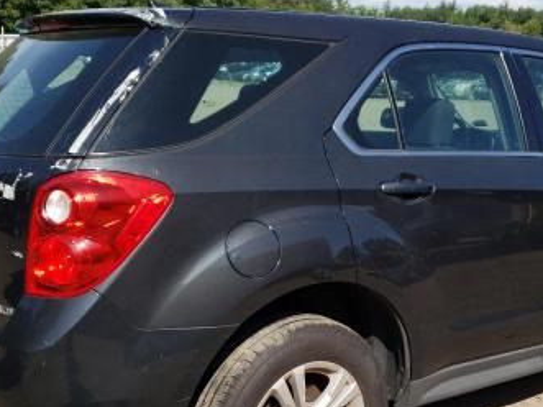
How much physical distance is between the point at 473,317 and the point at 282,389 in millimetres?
916

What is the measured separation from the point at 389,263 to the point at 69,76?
1.26 metres

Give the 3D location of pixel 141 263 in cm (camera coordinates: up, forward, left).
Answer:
(-18, 267, 38)

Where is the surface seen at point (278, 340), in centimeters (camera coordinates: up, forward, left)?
(-45, 293, -2)

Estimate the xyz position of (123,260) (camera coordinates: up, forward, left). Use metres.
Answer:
(-0.17, 2.67, 0.43)

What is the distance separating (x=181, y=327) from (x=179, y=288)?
0.12m

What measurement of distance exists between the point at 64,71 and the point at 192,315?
994 mm

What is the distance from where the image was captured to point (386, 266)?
3114 mm

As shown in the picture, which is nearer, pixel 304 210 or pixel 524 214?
pixel 304 210

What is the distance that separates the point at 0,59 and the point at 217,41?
3.72ft

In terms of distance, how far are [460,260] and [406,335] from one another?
359 millimetres

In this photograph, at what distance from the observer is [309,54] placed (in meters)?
3.19

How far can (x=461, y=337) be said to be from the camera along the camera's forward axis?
11.3 ft

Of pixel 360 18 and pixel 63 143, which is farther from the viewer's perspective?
pixel 360 18

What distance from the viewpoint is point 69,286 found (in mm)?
2666

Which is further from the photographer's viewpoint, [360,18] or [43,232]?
[360,18]

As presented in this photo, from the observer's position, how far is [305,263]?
2901 mm

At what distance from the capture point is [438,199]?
328 centimetres

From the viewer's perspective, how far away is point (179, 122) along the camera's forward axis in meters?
2.85

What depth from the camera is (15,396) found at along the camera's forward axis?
2703mm

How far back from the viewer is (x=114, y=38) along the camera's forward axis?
120 inches
